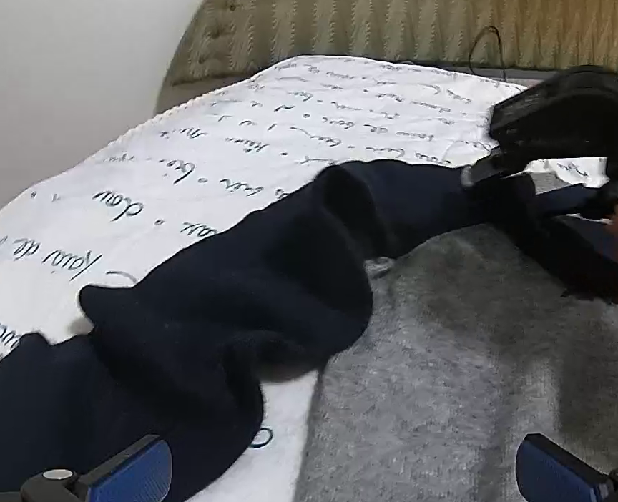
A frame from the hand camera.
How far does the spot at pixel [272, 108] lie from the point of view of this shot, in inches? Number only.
21.4
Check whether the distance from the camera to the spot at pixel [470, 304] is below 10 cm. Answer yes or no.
no
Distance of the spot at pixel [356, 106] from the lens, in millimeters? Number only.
602
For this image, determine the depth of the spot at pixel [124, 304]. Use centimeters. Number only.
23.5
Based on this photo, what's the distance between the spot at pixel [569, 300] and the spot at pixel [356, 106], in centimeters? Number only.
38.8
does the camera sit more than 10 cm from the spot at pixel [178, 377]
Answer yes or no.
yes
